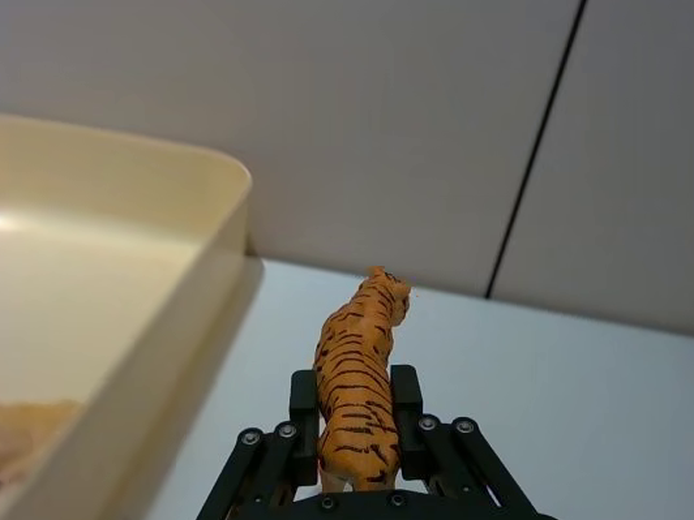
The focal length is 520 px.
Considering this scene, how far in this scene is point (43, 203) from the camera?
1.276ft

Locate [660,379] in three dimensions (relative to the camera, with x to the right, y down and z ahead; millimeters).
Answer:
(207, 79, 335)

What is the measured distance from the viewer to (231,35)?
0.31 metres

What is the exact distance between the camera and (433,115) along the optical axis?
321 mm

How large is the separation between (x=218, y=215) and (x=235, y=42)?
11.7cm

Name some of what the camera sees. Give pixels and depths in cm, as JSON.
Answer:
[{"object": "orange striped tiger toy", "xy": [359, 356], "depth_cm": 16.2}]

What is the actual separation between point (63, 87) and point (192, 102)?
0.305ft

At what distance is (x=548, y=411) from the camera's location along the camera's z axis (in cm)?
30.5

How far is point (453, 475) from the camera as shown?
13.2cm

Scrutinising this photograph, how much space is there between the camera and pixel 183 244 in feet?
1.26

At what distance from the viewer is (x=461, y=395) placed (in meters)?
0.31

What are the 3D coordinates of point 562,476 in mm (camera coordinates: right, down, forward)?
(113, 113, 265)

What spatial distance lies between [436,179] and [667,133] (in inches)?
5.38

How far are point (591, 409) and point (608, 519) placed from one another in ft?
0.24

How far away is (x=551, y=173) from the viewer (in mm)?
329

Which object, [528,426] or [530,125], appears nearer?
[528,426]

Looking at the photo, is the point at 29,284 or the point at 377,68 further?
the point at 29,284

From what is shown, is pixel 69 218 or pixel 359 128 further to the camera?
pixel 69 218
